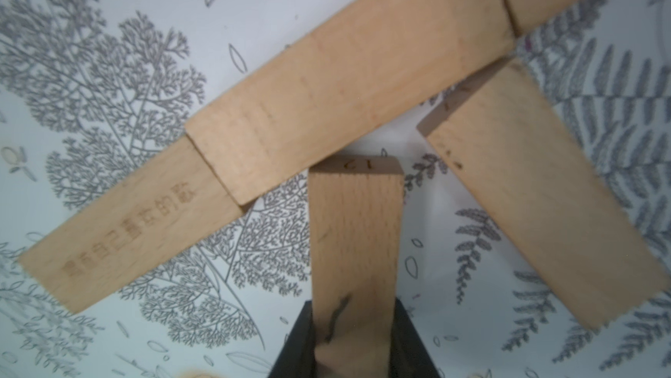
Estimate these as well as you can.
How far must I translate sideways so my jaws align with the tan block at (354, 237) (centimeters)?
0.1 cm right
